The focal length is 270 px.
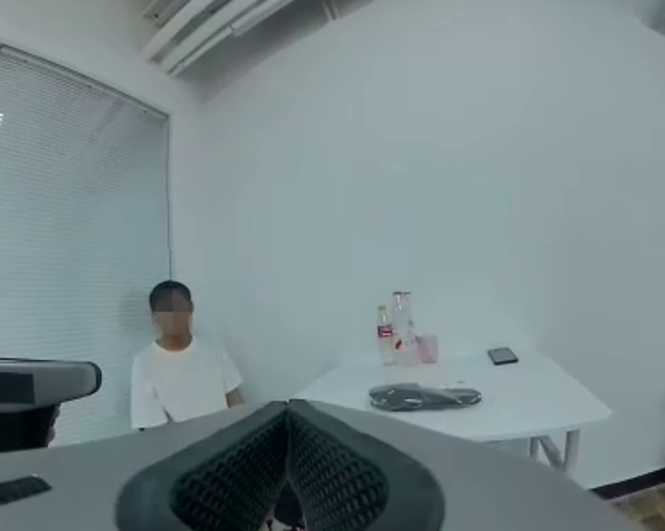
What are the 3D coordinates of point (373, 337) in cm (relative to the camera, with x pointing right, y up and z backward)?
(17.8, -30.6, -113.2)

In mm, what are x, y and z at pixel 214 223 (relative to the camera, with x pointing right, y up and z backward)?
(-698, 255, -1500)

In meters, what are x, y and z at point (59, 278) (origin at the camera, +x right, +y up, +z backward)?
(-1.147, -0.056, -0.801)

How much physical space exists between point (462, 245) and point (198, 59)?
2.259 m

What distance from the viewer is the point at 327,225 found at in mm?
1232

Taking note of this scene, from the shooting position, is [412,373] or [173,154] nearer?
[412,373]

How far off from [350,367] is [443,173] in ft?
2.916

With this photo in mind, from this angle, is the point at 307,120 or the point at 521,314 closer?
the point at 521,314

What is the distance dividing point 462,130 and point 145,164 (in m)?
1.604

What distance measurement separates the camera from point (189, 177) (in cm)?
149.0

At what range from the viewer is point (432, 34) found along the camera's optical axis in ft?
3.508

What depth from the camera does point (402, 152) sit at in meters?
1.118

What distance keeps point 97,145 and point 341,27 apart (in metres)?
1.484

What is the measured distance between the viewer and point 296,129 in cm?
132.7

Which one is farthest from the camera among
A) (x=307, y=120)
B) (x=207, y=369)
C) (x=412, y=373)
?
(x=307, y=120)

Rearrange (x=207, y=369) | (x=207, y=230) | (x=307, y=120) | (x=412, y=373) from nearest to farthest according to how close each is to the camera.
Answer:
1. (x=412, y=373)
2. (x=207, y=369)
3. (x=307, y=120)
4. (x=207, y=230)

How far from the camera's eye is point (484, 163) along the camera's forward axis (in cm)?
99.4

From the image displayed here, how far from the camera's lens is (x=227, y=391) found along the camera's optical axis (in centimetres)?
111.1

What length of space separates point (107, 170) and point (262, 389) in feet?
4.664

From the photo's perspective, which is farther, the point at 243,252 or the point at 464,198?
the point at 243,252

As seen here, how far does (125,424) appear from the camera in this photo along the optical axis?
92.7 cm

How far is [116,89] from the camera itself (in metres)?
1.066

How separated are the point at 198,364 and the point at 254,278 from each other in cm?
52.2
